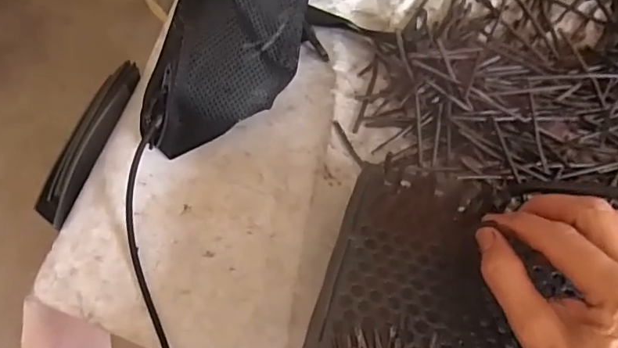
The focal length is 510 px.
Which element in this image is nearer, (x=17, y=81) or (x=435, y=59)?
(x=435, y=59)

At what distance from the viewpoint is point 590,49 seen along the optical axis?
0.53 metres

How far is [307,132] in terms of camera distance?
474mm

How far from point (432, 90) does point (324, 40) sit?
11.8 cm

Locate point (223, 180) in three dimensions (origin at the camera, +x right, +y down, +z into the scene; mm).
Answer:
(-77, 5, 451)

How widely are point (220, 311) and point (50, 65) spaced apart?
3.450ft

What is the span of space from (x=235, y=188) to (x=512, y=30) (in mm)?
326

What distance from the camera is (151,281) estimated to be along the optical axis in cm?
40.5

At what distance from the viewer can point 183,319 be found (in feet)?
1.31

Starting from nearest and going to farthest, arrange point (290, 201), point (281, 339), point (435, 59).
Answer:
point (281, 339) → point (290, 201) → point (435, 59)

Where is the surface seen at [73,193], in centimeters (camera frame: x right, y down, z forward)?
(-20.5, 1.8, 42.6)

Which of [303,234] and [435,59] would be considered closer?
[303,234]

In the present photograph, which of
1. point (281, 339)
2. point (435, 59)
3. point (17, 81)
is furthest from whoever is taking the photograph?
point (17, 81)

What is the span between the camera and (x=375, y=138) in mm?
484

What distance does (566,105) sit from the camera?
1.629ft

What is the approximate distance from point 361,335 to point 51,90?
110.5 centimetres

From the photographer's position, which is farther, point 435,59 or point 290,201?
point 435,59

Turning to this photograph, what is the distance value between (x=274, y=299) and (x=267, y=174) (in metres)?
0.11

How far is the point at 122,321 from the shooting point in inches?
15.54

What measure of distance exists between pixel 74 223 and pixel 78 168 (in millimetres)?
48

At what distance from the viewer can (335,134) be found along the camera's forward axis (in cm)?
47.7

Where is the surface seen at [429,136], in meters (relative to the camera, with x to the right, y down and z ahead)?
(0.106, -0.035, 0.476)

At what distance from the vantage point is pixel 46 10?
1290 mm
